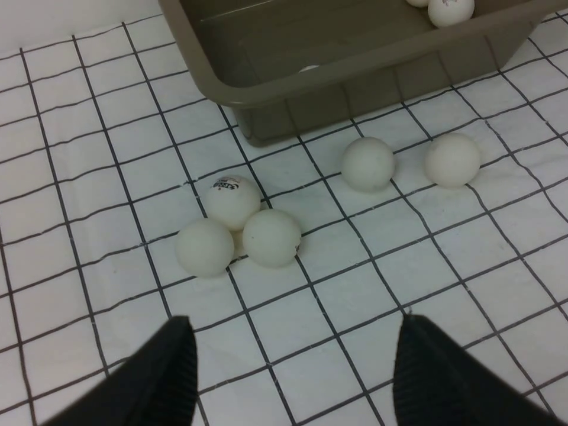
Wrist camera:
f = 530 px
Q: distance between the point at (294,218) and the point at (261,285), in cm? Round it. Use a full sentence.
The distance of the point at (294,218) from the point at (261,285) is about 6 cm.

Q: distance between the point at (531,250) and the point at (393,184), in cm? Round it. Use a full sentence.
The distance of the point at (531,250) from the point at (393,184) is about 11 cm.

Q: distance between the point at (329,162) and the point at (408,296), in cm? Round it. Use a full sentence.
The distance of the point at (329,162) from the point at (408,296) is about 12 cm.

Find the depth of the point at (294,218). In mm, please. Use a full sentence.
The point at (294,218) is at a depth of 394 mm.

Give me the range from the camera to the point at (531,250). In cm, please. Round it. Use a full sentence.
The camera is separated from the point at (531,250) by 38 cm.

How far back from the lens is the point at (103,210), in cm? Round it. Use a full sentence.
In camera coordinates, the point at (103,210) has a depth of 40 cm.

